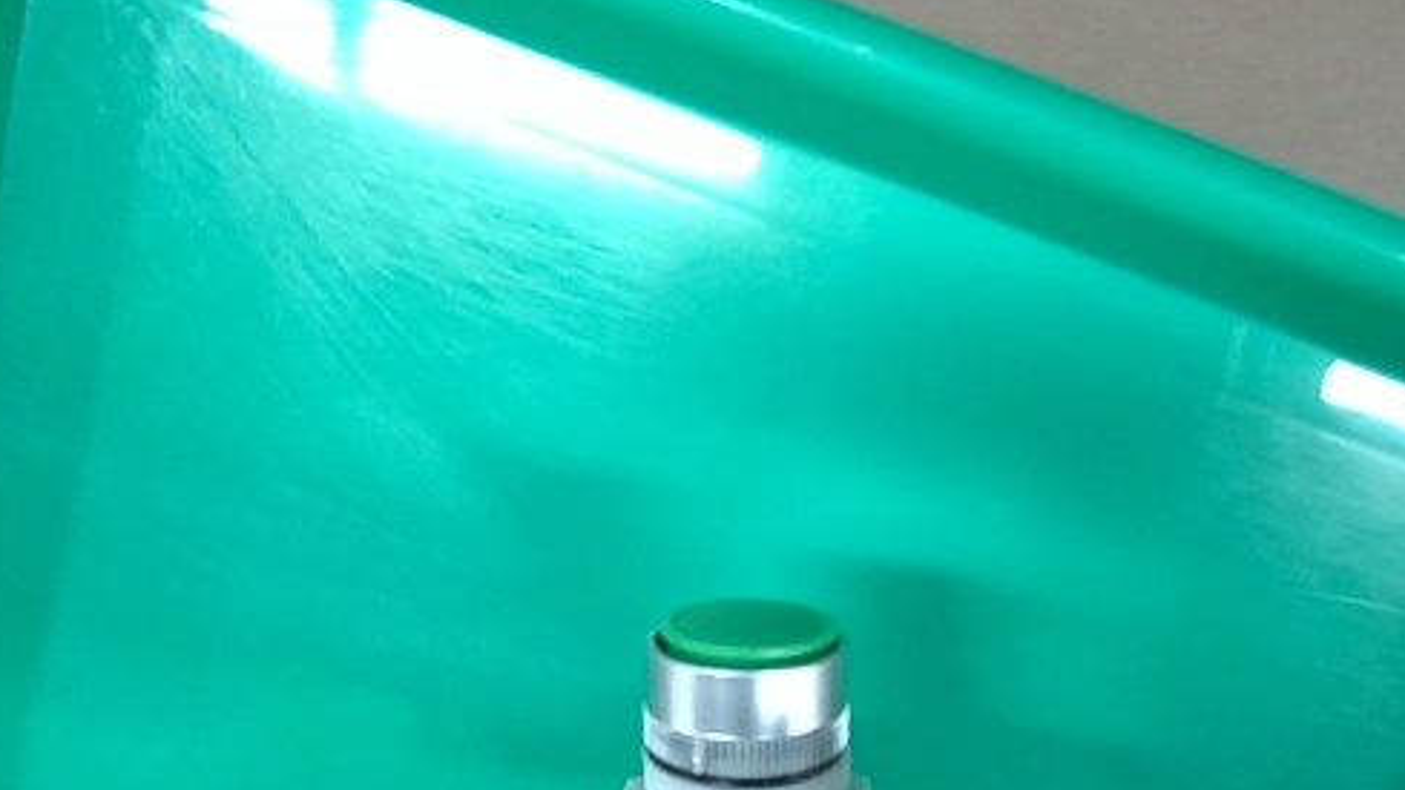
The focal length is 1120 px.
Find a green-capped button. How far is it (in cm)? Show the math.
Position in the image: (745, 633)
Endpoints: (659, 634), (837, 634)
Size in pixels = 837 − 659 = 178 px
Real size ≈ 2.4 cm
Distance from the camera = focal length × real size / size in pixels = 1120 × 2.4 / 178 = 15.1 cm
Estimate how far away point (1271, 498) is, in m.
0.203
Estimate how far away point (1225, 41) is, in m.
0.185
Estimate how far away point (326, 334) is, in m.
0.206
